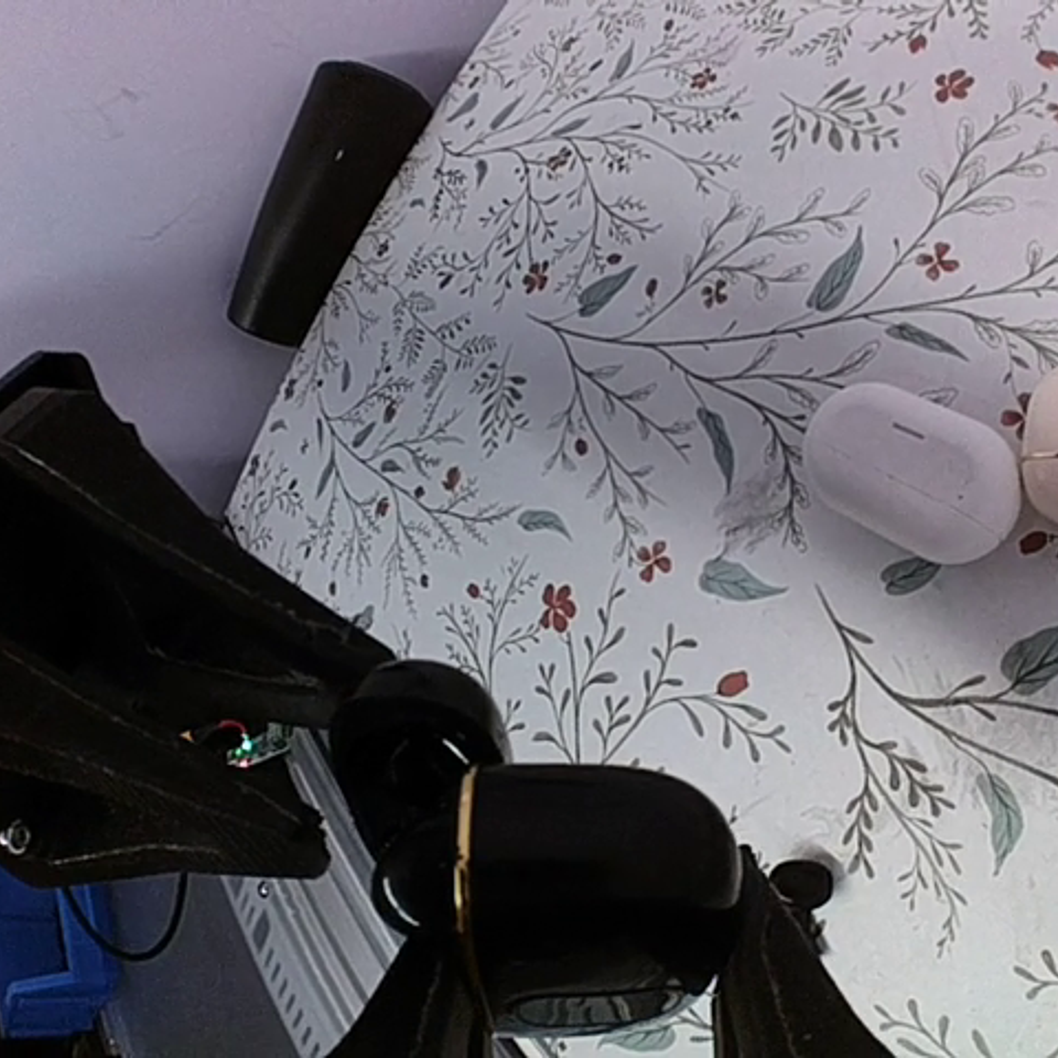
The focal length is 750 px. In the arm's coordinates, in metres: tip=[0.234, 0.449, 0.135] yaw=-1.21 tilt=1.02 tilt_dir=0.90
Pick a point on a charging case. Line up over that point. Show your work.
Charging case: at (924, 474)
Spot straight below the gripper: (895, 837)
Offset right in the image ≈ 0.029 m
Offset up in the image ≈ 0.091 m
Image right, in the arm's axes = (cos(yaw), sin(yaw)) = (cos(-1.21), sin(-1.21)) = (0.353, -0.936)
Image up, in the arm's axes = (-sin(yaw), cos(yaw)) = (0.936, 0.353)
Move = offset right × image right + offset up × image up = 0.029 × (0.353, -0.936) + 0.091 × (0.936, 0.353) = (0.095, 0.005) m
New position = tip + move = (0.234, 0.449) + (0.095, 0.005) = (0.329, 0.454) m
Length of the move = √(0.095² + 0.005²) = 0.095 m
Lined up already (within 0.02 m)? 0.095 ≥ 0.02, so no
